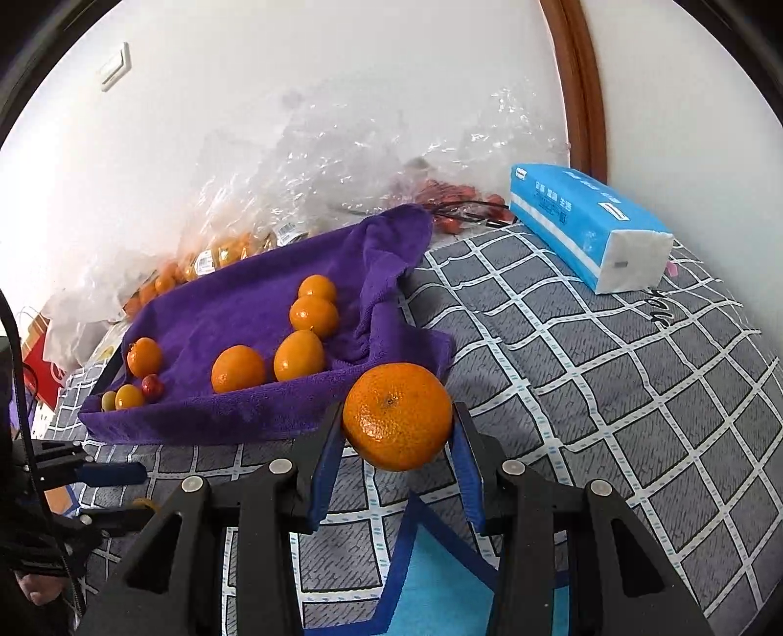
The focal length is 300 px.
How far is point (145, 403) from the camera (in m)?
0.193
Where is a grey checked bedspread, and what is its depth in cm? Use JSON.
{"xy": [612, 392], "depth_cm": 12.8}
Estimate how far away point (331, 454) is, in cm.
8.9
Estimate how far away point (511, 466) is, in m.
0.078
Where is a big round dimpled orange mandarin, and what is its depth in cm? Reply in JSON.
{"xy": [398, 417], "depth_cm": 9.7}
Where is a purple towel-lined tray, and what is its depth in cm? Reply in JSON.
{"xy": [274, 416], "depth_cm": 15.4}
